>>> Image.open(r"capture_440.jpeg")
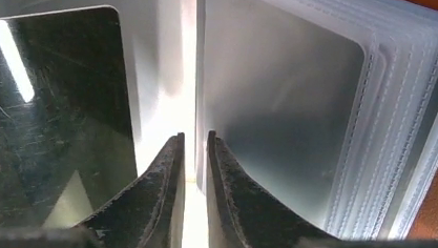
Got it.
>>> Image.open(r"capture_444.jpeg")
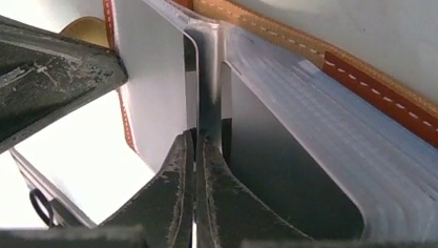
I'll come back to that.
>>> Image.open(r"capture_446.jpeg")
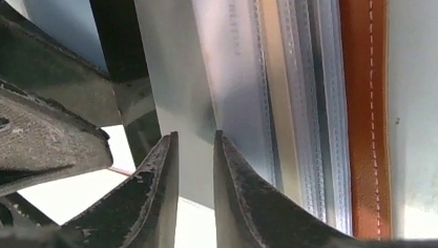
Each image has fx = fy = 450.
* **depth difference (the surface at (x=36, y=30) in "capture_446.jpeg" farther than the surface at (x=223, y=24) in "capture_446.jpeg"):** 2 inches
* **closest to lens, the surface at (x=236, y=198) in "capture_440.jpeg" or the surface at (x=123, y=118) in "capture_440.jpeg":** the surface at (x=236, y=198) in "capture_440.jpeg"
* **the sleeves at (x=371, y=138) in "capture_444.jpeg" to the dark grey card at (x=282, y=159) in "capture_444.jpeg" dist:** 1 inch
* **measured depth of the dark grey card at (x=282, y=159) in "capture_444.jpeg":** 4 inches
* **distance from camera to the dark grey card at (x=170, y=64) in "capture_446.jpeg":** 6 inches
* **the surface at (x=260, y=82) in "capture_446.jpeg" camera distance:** 5 inches
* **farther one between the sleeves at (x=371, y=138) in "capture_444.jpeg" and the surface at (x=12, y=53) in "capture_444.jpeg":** the surface at (x=12, y=53) in "capture_444.jpeg"
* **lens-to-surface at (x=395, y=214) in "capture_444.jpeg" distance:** 3 inches
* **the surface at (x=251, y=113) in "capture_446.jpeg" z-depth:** 5 inches
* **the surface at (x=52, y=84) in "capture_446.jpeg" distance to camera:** 7 inches
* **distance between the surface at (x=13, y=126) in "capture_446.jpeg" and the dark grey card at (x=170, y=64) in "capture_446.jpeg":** 2 inches
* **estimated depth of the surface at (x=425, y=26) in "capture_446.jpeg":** 4 inches
